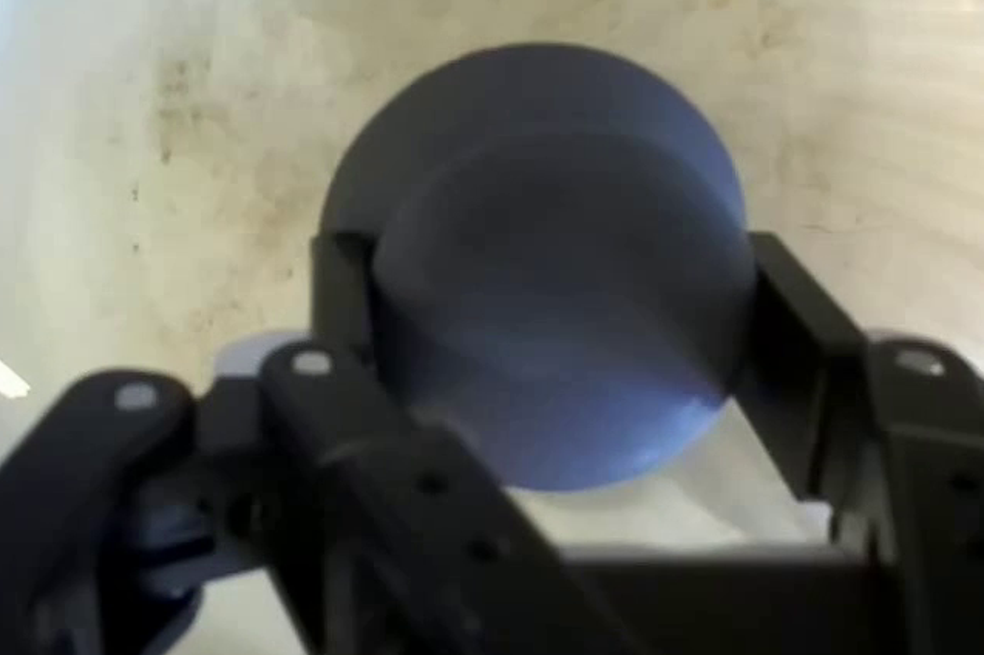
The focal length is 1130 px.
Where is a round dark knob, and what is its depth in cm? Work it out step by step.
Position in the image: (559, 283)
Endpoints: (375, 116), (728, 396)
Apparent size = √((728 - 375)² + (396 - 116)²) = 451 px
Real size ≈ 6.3 cm
Depth = focal length × real size / apparent size = 1130 × 6.3 / 451 = 15.8 cm
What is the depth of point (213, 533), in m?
0.117
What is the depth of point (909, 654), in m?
0.079
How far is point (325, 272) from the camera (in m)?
0.150
